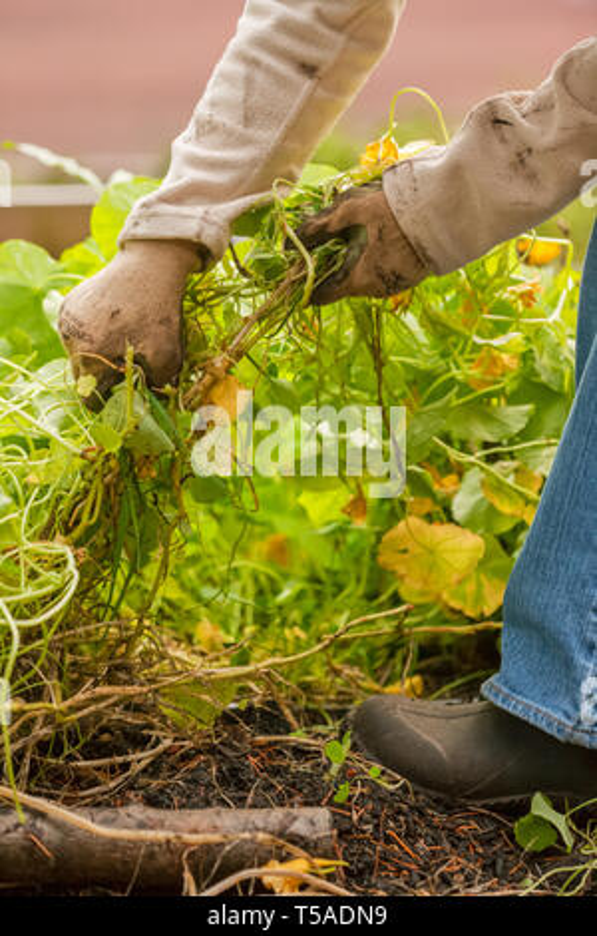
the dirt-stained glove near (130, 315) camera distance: 40 in.
